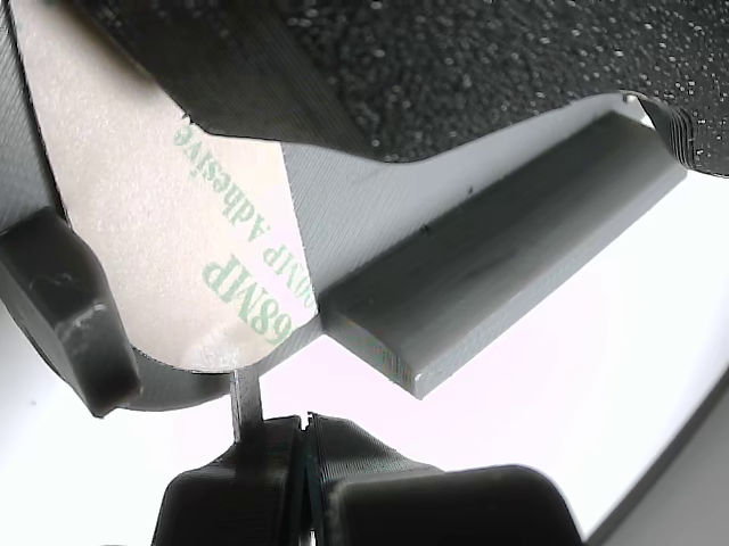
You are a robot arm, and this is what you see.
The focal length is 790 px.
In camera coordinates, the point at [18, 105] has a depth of 73 millimetres.
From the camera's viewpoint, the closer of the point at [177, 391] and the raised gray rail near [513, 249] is the point at [177, 391].
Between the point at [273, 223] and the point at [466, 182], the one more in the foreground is the point at [273, 223].
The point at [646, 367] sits 470 millimetres from the camera.
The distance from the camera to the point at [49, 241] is 74 millimetres.
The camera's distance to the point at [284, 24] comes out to 54 millimetres.
